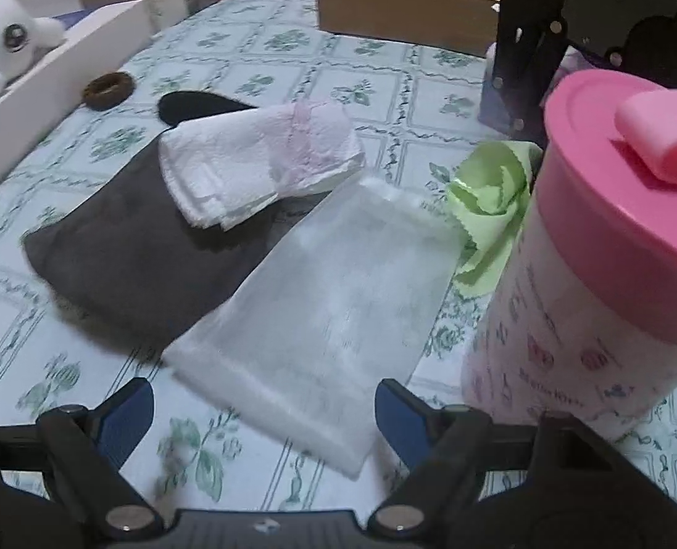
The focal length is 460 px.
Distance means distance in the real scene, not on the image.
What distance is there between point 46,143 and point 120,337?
0.784 feet

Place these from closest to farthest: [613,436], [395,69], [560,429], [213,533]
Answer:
1. [213,533]
2. [560,429]
3. [613,436]
4. [395,69]

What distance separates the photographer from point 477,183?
9.64 inches

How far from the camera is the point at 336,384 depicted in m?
0.198

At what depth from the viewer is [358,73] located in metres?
0.380

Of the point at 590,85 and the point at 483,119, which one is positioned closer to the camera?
the point at 590,85

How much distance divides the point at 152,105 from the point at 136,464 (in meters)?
0.308

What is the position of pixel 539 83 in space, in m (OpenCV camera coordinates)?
(0.117, -0.105, 0.227)

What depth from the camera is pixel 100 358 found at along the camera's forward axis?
202 mm

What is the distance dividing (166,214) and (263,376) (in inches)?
3.45

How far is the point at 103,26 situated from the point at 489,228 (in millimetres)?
419

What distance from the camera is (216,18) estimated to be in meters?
0.481

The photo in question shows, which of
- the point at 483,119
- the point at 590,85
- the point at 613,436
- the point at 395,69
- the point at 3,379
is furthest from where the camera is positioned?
the point at 395,69

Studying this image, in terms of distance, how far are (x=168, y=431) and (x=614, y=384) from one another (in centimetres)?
17.0

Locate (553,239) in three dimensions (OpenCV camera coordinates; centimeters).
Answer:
(5.7, -0.9, 11.3)

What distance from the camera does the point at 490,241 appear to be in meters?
0.231

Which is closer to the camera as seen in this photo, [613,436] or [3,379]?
[613,436]

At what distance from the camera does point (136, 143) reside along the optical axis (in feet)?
1.062

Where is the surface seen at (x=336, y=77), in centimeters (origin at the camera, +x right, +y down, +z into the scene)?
(0.3, -17.1, 37.7)

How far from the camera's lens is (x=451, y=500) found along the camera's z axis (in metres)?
0.069

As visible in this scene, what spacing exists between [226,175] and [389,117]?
0.169 metres

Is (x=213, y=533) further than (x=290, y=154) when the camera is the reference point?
No

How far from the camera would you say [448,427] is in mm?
100
